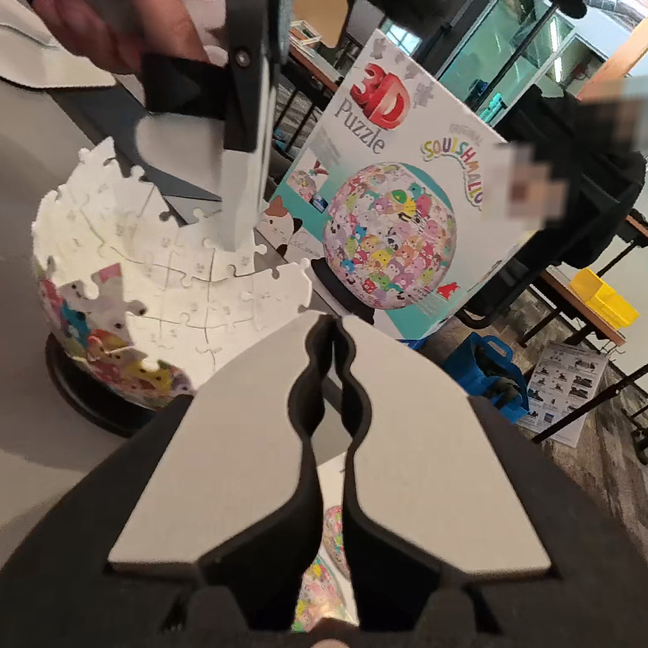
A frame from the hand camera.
Input: Camera distance of point (368, 179) in cm?
Output: 38.7 cm
Input: Compute the norm of the vector from point (137, 202) to point (182, 230). Answer in cm.
Output: 2.8 cm
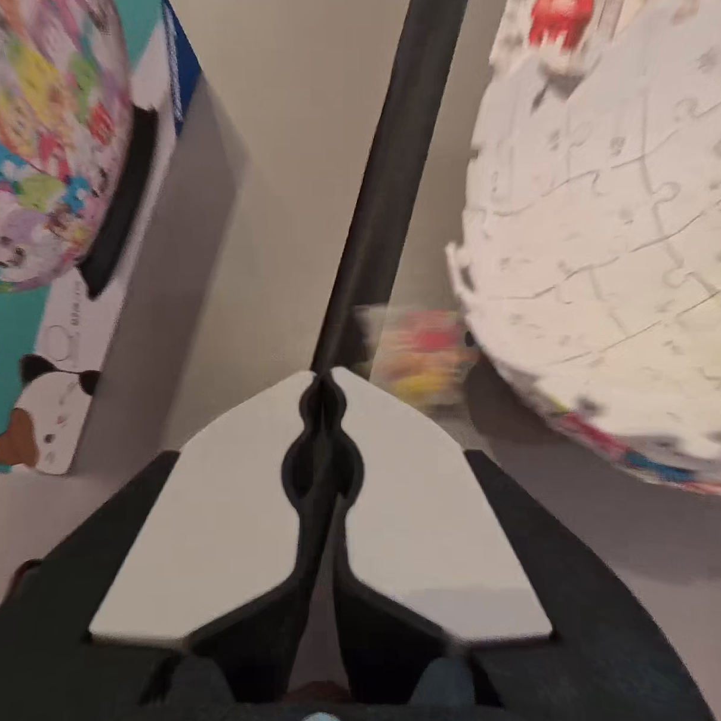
Input: Camera distance of point (533, 289) in cm?
Output: 16.6 cm
Input: Compute the norm of the vector from point (348, 401) to point (322, 446). Answer in cm.
Output: 7.2 cm
